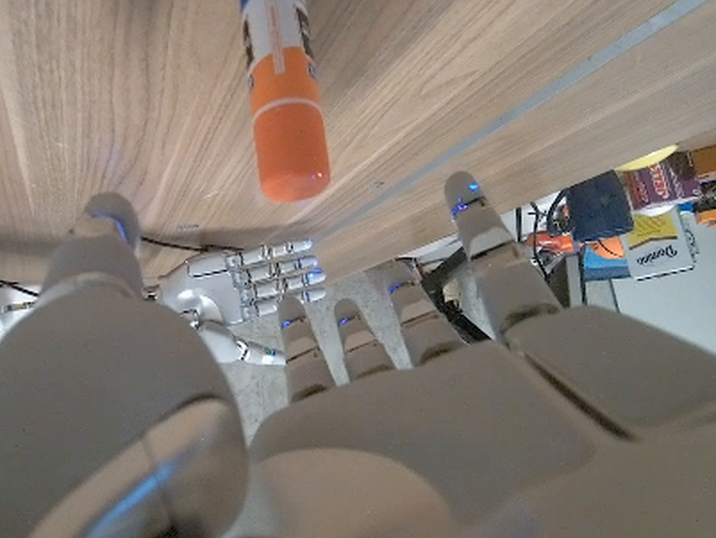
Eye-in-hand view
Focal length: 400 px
more distant of the spot at <379, 258> / the spot at <270, 340>:
the spot at <270, 340>
the spot at <481, 47> vs the spot at <266, 49> closest:
the spot at <266, 49>
the spot at <543, 8> depth estimate:
24.6cm
distance from the spot at <266, 49> to the spot at <613, 106>:
34.8cm
dist the spot at <557, 277> to the spot at <543, 8>:
65.1cm
true distance the spot at <270, 340> to the spot at <379, 258>:
37.9cm
the spot at <557, 277> distance from viewpoint:
82.2cm
sensor-to-spot at <613, 106> distance:
38.2cm
